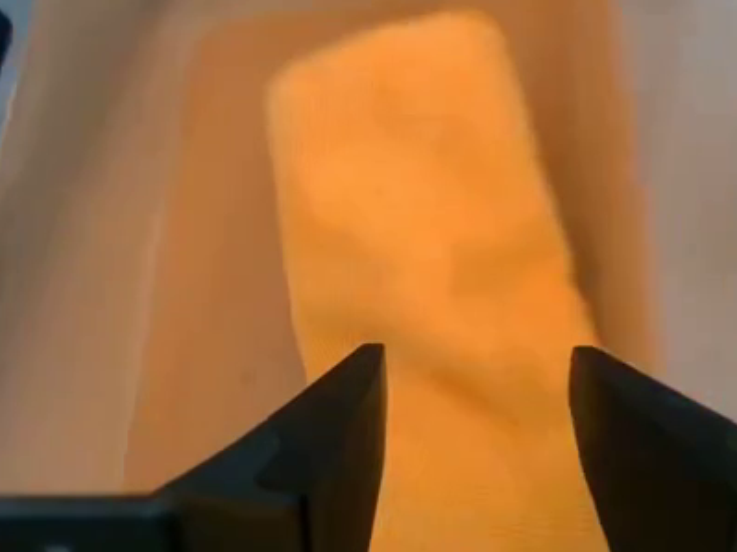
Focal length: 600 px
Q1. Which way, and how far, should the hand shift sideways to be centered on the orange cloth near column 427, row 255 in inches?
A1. left by 0.5 inches

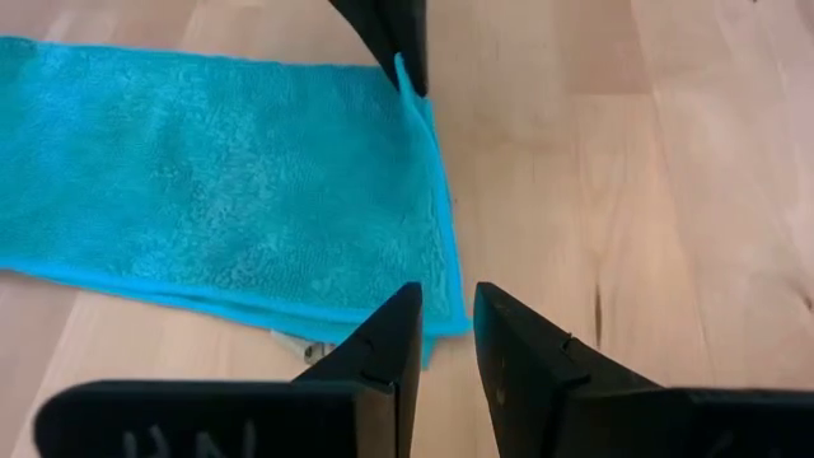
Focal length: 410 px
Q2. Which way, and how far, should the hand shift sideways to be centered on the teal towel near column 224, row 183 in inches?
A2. left by 4.2 inches

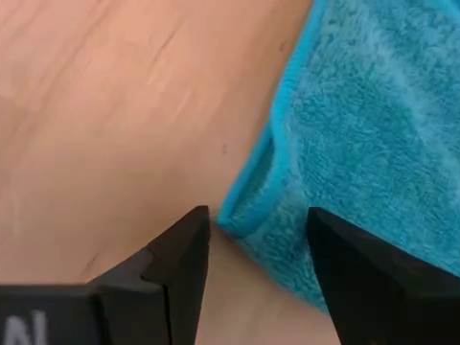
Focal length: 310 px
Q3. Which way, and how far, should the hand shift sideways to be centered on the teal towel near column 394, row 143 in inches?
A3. right by 2.3 inches

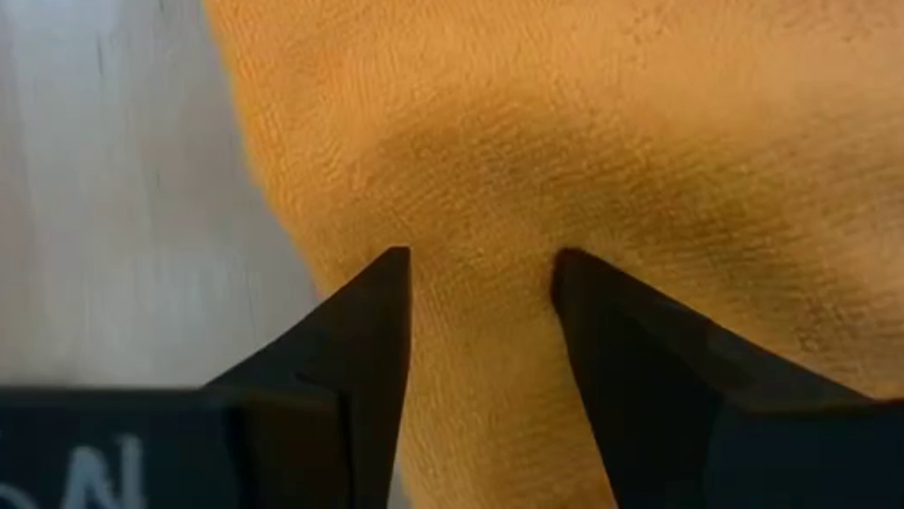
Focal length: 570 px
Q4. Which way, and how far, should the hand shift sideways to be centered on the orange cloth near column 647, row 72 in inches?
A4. right by 1.1 inches

